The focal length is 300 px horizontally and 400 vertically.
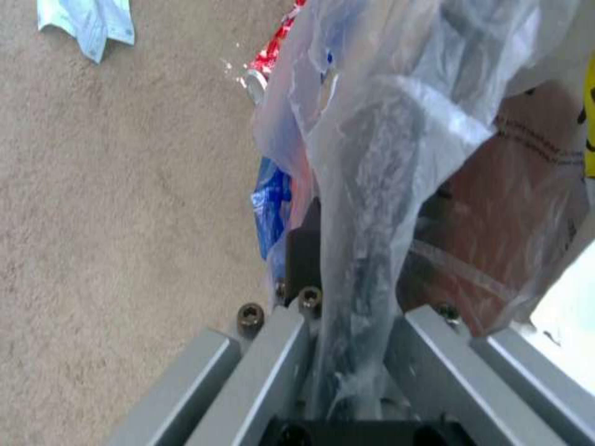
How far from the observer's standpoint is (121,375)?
0.40m

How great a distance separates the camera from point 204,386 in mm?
73

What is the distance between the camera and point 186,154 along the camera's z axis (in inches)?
16.65

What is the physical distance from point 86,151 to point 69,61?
0.09 meters

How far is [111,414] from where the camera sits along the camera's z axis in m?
0.40

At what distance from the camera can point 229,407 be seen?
6.5 cm

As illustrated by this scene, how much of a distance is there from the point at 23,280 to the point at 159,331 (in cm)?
16.9

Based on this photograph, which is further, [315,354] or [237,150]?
[237,150]

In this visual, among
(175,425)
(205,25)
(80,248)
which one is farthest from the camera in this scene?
(205,25)

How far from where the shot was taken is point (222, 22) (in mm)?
436

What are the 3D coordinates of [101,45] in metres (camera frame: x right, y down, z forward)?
(-0.248, -0.170, 0.384)

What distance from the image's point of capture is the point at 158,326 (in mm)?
412

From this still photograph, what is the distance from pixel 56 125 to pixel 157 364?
26.6 cm

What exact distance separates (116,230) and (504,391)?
436mm

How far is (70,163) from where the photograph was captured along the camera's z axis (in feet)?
1.27

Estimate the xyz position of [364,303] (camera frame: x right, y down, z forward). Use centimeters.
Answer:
(1.9, 1.7, 8.3)

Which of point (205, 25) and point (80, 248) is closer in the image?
point (80, 248)

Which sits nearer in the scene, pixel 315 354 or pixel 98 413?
pixel 315 354

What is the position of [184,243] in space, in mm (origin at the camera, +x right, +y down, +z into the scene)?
(-156, 22, 424)

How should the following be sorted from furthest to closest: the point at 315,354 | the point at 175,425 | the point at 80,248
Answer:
the point at 80,248 → the point at 315,354 → the point at 175,425

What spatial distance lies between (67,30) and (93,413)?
370 millimetres

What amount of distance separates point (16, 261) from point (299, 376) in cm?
45.1

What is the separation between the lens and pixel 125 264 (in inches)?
15.77
